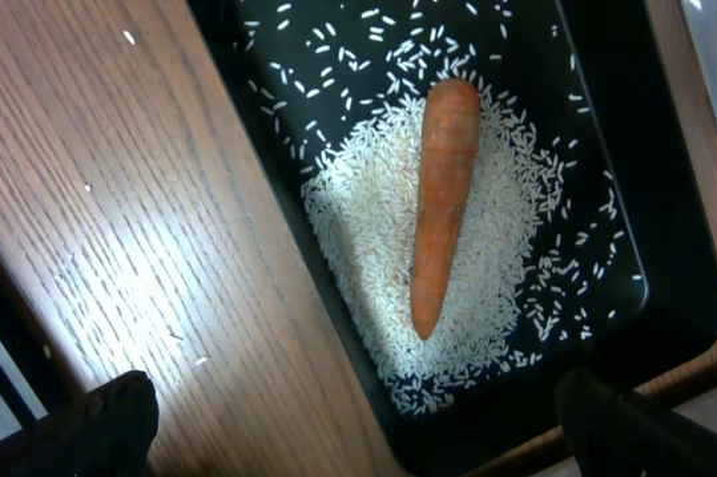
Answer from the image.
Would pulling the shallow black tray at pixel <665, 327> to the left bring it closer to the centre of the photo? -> yes
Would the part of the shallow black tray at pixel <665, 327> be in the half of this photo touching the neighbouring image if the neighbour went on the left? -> no
